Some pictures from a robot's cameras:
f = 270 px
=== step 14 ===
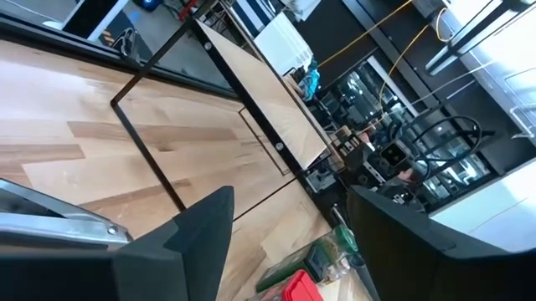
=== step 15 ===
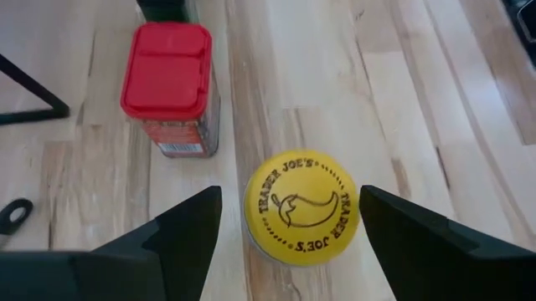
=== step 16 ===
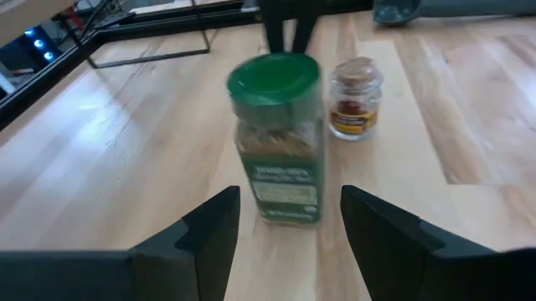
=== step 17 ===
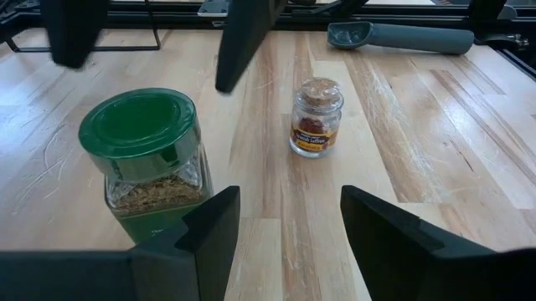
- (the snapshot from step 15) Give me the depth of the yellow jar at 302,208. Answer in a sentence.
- I'd say 11.2 cm.
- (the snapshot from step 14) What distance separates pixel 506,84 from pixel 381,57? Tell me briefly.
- ~155.4 cm
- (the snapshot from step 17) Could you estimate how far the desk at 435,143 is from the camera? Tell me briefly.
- Maybe 25.6 cm.
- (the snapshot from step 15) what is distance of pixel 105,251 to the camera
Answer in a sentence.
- It's roughly 6.0 cm from the lens.
